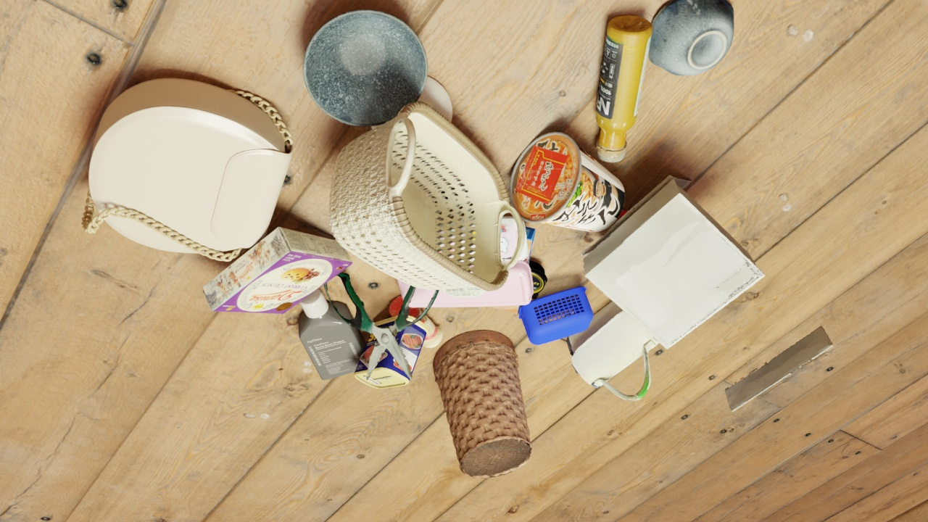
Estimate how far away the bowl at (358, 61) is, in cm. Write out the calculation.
Edges: (303, 68), (426, 68)
Real size ≈ 13.9 cm
Size in pixels = 426 - 303 = 123 px
Focal length ≈ 670 px
Distance from the camera = focal length * real size / size in pixels = 670 * 13.9 / 123 = 75.7 cm
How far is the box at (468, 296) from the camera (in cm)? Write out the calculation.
Edges: (414, 293), (533, 292)
Real size ≈ 17.3 cm
Size in pixels = sqrt((533 - 414)^2 + (293 - 292)^2) = 119 px
Distance from the camera = focal length * real size / size in pixels = 670 * 17.3 / 119 = 97.4 cm
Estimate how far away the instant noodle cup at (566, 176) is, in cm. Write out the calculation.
Edges: (509, 190), (624, 190)
Real size ≈ 15.7 cm
Size in pixels = 624 - 509 = 115 px
Distance from the camera = focal length * real size / size in pixels = 670 * 15.7 / 115 = 91.5 cm
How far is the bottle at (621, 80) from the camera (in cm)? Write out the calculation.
Edges: (631, 14), (608, 162)
Real size ≈ 19.0 cm
Size in pixels = sqrt((631 - 608)^2 + (162 - 14)^2) = 150 px
Distance from the camera = focal length * real size / size in pixels = 670 * 19.0 / 150 = 84.9 cm
